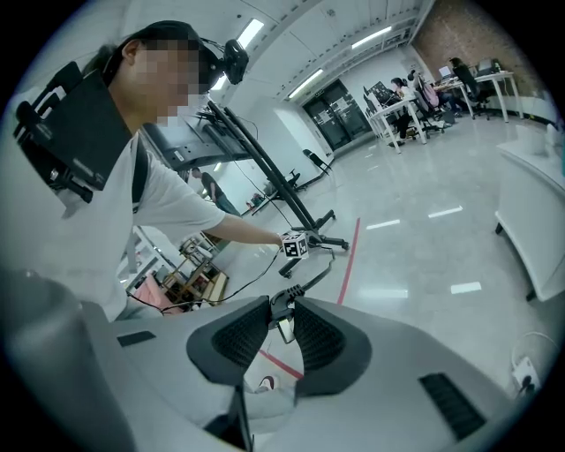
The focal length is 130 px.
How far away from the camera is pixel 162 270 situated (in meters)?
1.46

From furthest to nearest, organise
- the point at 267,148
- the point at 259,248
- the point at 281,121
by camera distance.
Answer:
the point at 267,148 > the point at 281,121 > the point at 259,248

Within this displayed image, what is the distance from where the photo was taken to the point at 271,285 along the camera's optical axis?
119.0 centimetres

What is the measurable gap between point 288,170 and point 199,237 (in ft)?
11.18

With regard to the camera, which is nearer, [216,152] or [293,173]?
[216,152]

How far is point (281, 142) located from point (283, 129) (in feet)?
1.26

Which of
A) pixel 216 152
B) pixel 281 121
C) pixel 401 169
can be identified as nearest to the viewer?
pixel 216 152

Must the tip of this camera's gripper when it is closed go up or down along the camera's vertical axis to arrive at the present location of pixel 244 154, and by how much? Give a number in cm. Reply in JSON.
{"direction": "up", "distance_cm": 63.9}

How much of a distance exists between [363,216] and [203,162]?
129.6 centimetres

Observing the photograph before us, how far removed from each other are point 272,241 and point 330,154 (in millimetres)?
5647

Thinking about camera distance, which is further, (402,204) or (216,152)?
(402,204)

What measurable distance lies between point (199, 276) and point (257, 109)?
14.557ft

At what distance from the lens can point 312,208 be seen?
210.1cm

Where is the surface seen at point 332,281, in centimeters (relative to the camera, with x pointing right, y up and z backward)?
(32.5, -32.9, -82.3)

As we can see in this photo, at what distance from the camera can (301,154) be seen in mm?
3410

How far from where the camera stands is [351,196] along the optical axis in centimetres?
159.2

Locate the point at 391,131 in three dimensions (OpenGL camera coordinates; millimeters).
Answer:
(1747, 1620, -1488)

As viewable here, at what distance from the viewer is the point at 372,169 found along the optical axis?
1.83 m

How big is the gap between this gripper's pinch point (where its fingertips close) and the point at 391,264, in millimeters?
823

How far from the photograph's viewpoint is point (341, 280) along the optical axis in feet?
2.57

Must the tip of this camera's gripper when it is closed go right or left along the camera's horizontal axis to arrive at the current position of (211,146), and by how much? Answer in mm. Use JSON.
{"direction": "left", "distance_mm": 397}

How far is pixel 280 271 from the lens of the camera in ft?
3.52

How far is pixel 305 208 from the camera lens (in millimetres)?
1202

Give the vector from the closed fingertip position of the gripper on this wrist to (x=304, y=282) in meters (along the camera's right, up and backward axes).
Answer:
(0.167, -0.333, -0.867)

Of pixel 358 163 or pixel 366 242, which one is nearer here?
pixel 366 242

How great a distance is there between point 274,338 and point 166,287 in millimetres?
1392

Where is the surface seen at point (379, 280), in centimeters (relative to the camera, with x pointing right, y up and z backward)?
(52.3, -26.7, -61.2)
